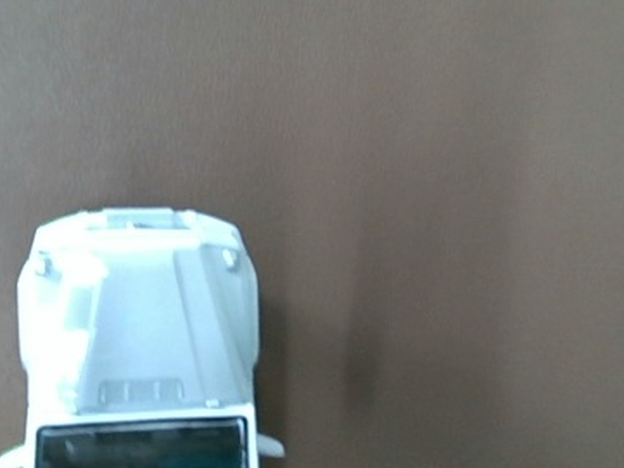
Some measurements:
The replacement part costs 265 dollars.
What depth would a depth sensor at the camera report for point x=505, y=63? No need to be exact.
In this image, the depth of point x=505, y=63 is roughly 7 inches.

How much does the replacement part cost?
The replacement part costs 265 dollars.

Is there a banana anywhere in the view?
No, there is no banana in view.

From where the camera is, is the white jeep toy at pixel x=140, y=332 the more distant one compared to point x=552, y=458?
No

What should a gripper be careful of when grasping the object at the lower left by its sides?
Avoid bending the side mirrors.

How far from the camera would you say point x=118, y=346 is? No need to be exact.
From where the picture was taken, point x=118, y=346 is about 5 inches away.

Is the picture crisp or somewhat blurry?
It is somewhat blurry, with soft edges and little fine detail.

